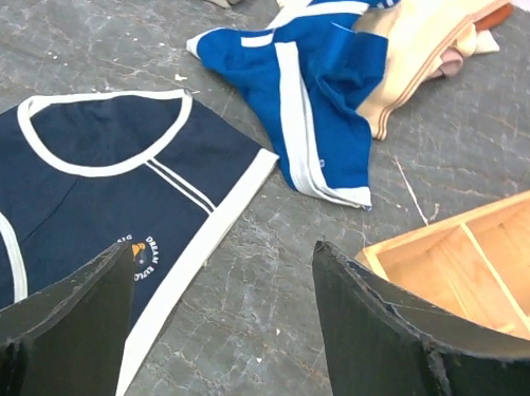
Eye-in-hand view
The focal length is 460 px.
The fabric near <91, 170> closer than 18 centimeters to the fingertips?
No.
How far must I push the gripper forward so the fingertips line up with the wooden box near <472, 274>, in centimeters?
About 8.0 centimeters along the axis.
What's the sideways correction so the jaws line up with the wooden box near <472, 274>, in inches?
Estimate: 6.8 inches right.
